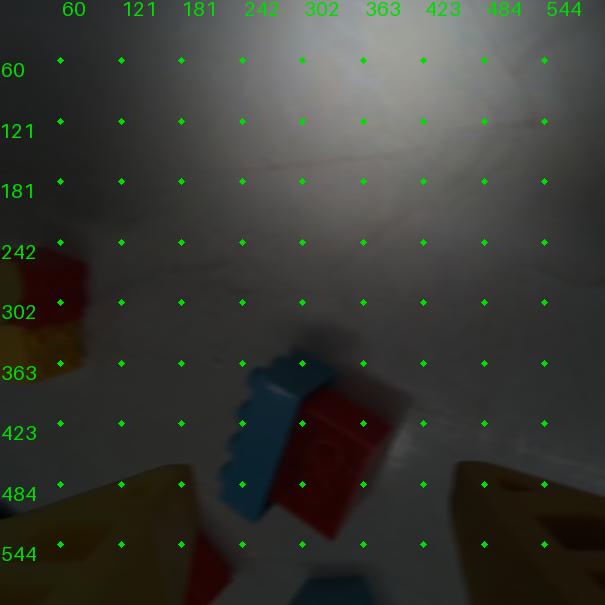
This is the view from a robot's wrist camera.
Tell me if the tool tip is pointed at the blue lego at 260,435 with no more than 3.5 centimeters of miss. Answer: no
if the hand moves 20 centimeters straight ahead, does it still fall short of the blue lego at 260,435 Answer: no
